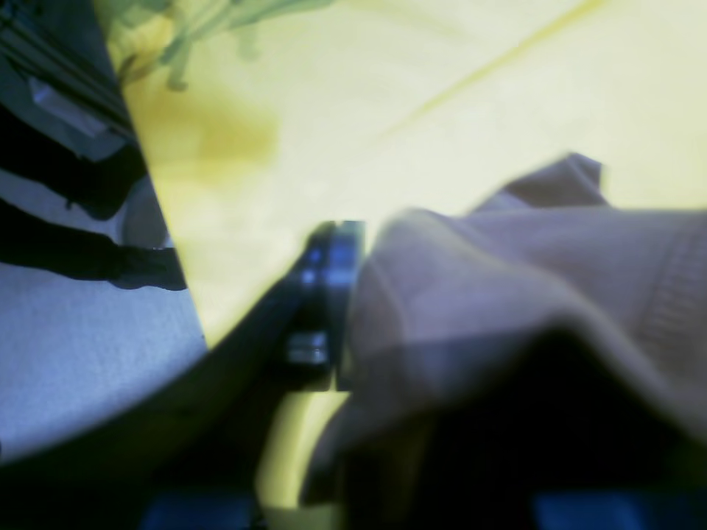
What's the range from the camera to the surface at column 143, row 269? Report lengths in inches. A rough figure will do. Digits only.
45
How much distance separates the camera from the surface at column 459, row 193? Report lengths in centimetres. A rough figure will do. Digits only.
20
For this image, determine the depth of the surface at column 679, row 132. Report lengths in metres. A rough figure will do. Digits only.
0.18
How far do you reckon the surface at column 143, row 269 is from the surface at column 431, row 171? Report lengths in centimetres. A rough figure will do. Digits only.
112
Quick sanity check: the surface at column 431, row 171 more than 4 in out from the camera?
yes
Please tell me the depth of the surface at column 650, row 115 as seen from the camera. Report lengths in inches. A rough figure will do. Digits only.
7
